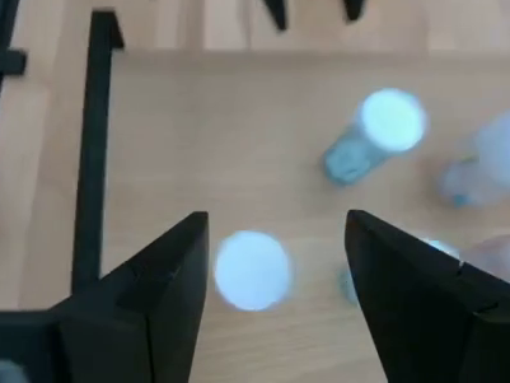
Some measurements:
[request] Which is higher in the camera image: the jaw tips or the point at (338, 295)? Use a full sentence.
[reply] In the camera image, the jaw tips appear higher than the point at (338, 295).
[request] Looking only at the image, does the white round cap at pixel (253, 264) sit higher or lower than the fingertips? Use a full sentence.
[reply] The white round cap at pixel (253, 264) is lower in the image.
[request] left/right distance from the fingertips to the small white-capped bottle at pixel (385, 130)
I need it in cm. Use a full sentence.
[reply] The side offset from the fingertips to the small white-capped bottle at pixel (385, 130) works out to 4.9 cm right.
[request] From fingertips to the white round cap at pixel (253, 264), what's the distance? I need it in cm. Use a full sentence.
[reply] The gap from the gripper tips to the white round cap at pixel (253, 264) is around 3.6 cm.
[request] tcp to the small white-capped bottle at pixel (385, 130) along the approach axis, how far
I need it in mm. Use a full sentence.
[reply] For the fingertips to be even with the small white-capped bottle at pixel (385, 130), the arm must advance 62 mm.
